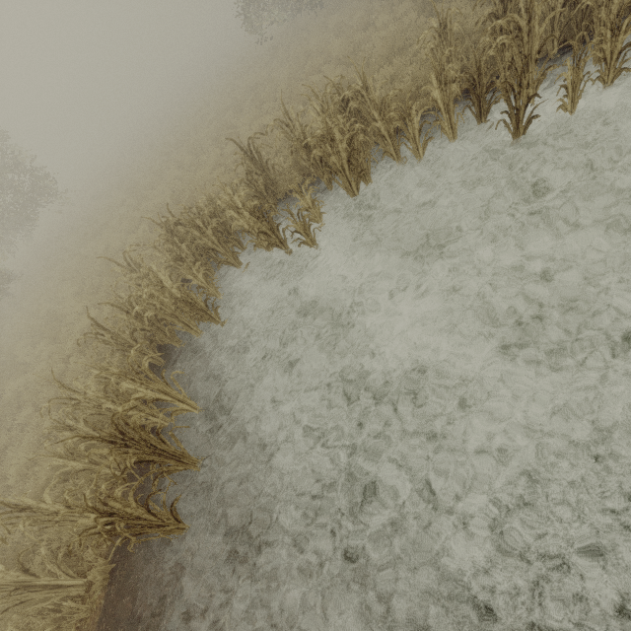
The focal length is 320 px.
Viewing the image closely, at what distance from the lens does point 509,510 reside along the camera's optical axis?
3137 millimetres

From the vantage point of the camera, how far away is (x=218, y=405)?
19.0 feet

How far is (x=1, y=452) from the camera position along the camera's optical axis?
8406 mm

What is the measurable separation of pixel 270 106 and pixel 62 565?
15.5m

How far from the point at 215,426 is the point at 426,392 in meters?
3.62

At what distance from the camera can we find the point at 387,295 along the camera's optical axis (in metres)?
5.39

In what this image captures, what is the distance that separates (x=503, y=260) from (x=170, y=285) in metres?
6.29

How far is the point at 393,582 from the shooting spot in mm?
3225

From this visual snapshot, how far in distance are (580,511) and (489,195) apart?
4696mm

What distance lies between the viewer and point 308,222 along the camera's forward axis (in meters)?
7.12

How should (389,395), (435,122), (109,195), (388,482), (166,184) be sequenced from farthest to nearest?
(109,195)
(166,184)
(435,122)
(389,395)
(388,482)

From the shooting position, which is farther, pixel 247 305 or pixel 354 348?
pixel 247 305

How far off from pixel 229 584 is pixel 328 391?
106 inches

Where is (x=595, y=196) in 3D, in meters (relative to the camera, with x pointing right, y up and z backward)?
(4.03, 1.71, -4.54)

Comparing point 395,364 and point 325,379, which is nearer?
point 395,364

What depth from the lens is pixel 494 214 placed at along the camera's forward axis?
5238mm

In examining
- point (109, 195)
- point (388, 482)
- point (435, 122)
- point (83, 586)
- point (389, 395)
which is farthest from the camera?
point (109, 195)

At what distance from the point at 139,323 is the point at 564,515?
711cm

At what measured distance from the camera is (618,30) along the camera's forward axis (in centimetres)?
466

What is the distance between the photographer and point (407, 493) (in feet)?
11.9

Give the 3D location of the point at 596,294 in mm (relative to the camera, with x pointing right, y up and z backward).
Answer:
(3450, 260, -3867)
